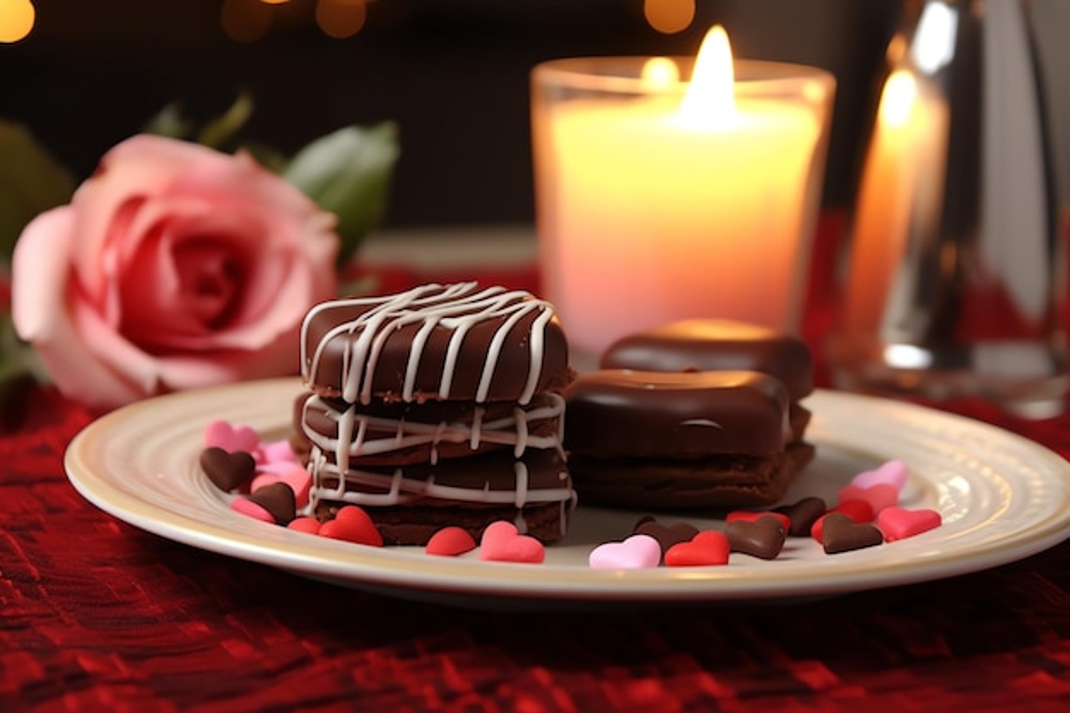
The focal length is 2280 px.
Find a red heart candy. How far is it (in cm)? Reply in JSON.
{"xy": [906, 522], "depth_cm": 42.8}
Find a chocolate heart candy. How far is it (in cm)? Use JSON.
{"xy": [665, 532], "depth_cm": 42.3}
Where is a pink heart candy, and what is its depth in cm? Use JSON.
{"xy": [626, 554], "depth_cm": 40.8}
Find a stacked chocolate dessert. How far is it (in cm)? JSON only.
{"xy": [438, 409], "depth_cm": 42.5}
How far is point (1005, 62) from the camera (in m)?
0.574
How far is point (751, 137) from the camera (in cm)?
58.3
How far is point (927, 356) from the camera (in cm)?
58.3
